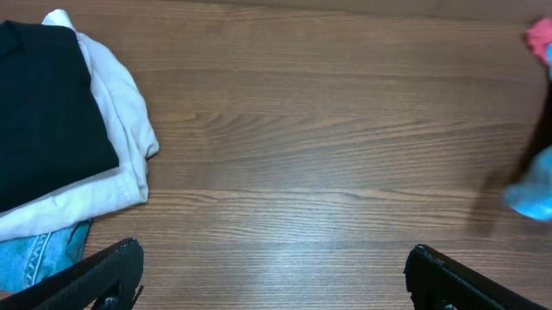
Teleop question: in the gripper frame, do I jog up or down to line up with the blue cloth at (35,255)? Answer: Down.
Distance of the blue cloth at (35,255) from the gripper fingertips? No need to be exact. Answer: 33 cm.
